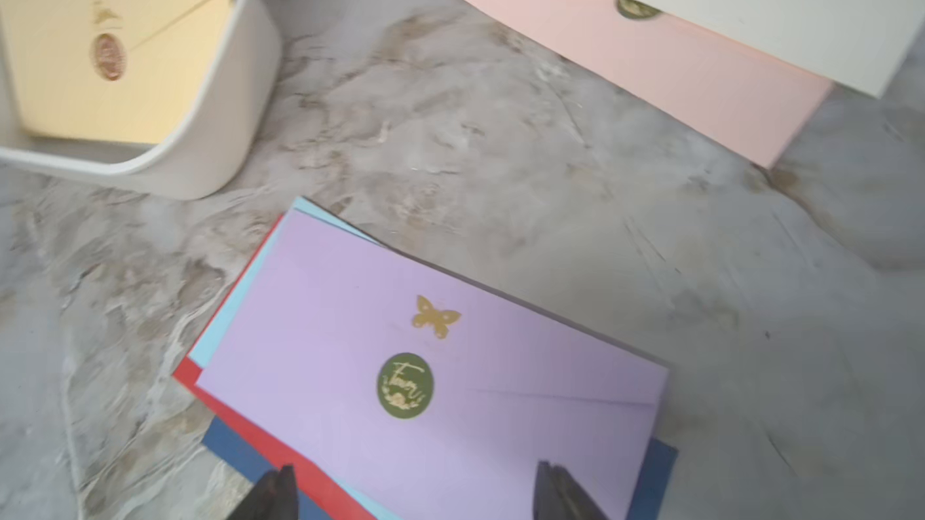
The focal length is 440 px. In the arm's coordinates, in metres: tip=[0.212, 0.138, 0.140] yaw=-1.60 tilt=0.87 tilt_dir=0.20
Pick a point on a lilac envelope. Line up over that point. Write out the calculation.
Lilac envelope: pixel (442, 393)
Spot straight below the gripper: (487, 456)
Gap right in the image ≈ -0.022 m
Gap up in the image ≈ 0.026 m
Image right, in the arm's axes = (cos(yaw), sin(yaw)) = (cos(-1.60), sin(-1.60)) = (-0.029, -1.000)
Image up, in the arm's axes = (-sin(yaw), cos(yaw)) = (1.000, -0.029)
Move = gap right * image right + gap up * image up = -0.022 * (-0.029, -1.000) + 0.026 * (1.000, -0.029) = (0.027, 0.021) m
New position = tip + move = (0.212, 0.138) + (0.027, 0.021) = (0.239, 0.159) m
Distance to move = sqrt(0.027^2 + 0.021^2) = 0.034 m
Lined up to begin with (within 0.02 m)? 0.034 >= 0.02, so no
